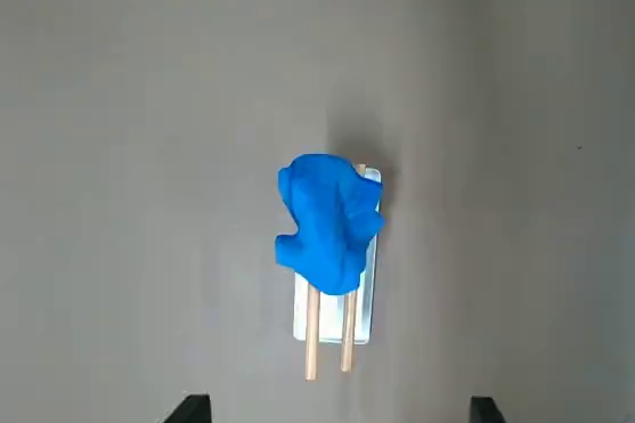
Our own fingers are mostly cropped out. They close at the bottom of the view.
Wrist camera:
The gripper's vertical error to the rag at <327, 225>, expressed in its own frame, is 50 mm up.
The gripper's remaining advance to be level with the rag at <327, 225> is 274 mm.
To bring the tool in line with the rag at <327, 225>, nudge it left.
